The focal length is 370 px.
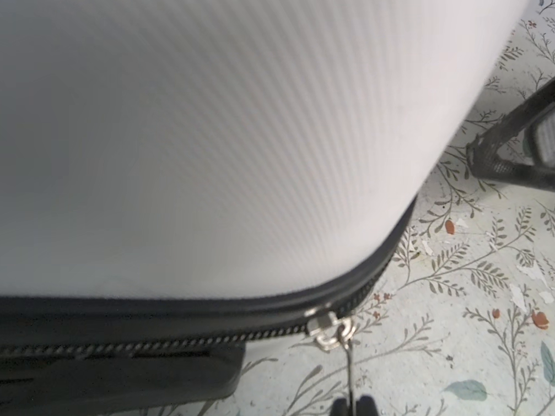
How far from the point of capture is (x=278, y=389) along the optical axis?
0.186 m

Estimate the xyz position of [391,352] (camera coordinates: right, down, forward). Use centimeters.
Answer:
(6.4, 7.5, 19.8)

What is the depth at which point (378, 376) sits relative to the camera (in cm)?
19.2

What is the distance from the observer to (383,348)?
7.84 inches

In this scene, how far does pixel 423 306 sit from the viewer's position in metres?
0.212

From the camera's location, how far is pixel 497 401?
0.188m

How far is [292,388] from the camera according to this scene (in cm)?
18.7

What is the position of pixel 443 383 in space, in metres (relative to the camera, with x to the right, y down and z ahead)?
(0.093, 0.091, 0.192)

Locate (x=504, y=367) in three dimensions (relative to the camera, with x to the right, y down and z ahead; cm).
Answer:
(13.4, 8.9, 19.8)

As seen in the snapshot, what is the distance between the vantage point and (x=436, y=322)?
0.208 m

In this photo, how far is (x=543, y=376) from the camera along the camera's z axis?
196 mm

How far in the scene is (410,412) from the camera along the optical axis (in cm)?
18.4
